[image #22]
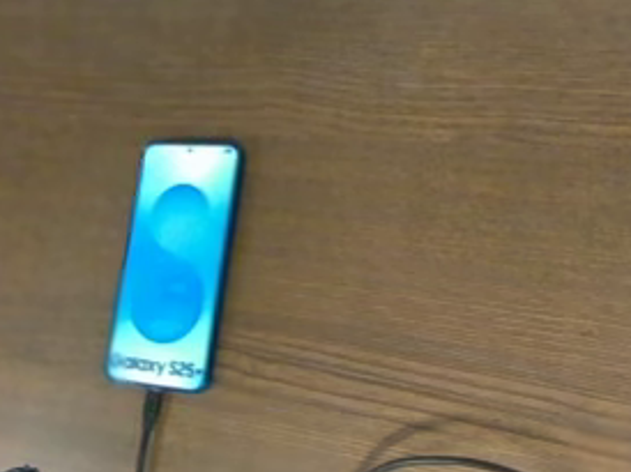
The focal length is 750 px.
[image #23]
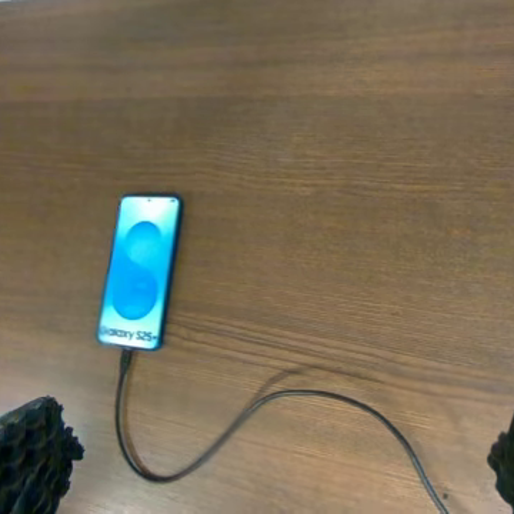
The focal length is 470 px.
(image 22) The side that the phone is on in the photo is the left.
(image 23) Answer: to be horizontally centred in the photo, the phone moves right.
